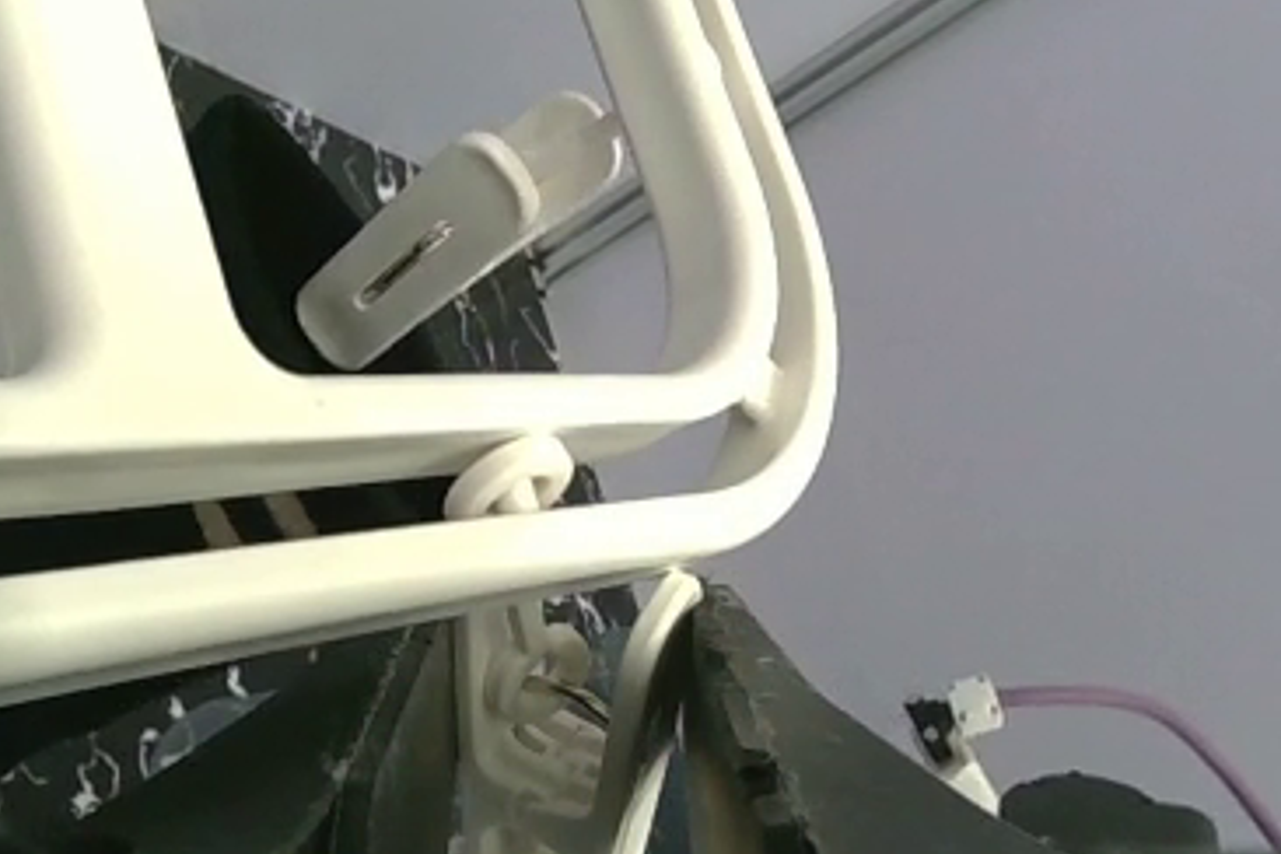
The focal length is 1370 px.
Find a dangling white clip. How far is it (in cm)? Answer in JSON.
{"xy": [491, 194], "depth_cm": 17.1}
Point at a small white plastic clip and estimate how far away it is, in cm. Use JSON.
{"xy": [561, 771], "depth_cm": 13.7}
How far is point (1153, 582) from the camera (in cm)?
84.6
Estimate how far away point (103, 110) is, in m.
0.096
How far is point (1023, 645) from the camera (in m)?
0.881
